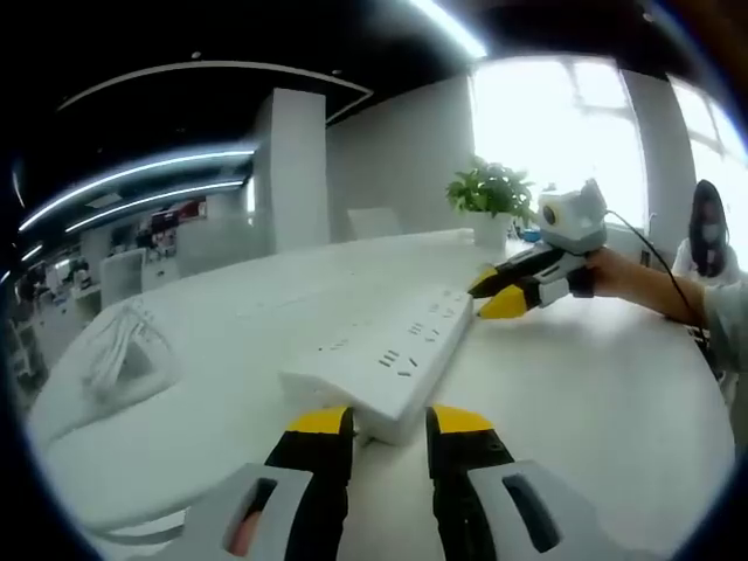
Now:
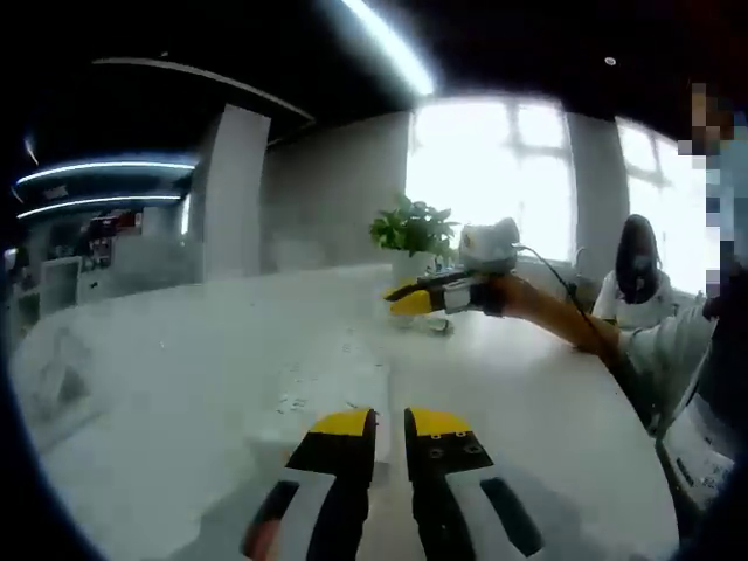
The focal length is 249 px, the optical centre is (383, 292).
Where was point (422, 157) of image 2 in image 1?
[487, 119]
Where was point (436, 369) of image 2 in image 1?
[541, 331]
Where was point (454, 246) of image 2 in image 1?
[533, 207]
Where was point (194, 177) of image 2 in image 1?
[255, 160]
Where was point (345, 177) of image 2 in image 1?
[412, 144]
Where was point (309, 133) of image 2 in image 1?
[368, 106]
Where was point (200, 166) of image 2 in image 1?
[259, 150]
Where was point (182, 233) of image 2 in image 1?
[252, 209]
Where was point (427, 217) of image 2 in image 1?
[505, 178]
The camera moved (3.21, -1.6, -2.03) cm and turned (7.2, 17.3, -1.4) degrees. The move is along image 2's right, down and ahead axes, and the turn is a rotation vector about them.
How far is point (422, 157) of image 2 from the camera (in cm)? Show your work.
Match in image 1: (487, 119)
Lens distortion: too large to triangulate
Estimated depth ≈ 227.0 cm
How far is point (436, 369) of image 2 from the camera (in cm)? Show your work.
Match in image 1: (541, 331)
Lens distortion: too large to triangulate
Estimated depth ≈ 28.3 cm
